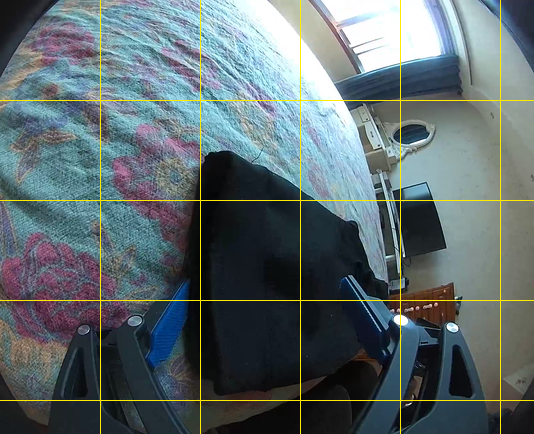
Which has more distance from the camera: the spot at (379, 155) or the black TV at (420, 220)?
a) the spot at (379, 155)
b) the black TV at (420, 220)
a

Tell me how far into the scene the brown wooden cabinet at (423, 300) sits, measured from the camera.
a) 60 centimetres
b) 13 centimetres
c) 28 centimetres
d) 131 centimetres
d

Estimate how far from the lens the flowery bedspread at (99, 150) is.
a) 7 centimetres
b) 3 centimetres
a

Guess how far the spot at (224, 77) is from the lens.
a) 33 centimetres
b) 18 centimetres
b

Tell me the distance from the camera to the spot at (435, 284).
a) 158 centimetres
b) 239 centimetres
a

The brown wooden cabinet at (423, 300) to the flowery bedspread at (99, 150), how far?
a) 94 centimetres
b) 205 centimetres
b

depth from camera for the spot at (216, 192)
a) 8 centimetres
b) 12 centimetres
b

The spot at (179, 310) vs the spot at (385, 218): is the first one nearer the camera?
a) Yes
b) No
a

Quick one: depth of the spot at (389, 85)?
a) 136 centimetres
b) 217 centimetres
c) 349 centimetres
b

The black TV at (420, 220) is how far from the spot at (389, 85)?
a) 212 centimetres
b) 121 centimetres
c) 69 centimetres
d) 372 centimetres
a

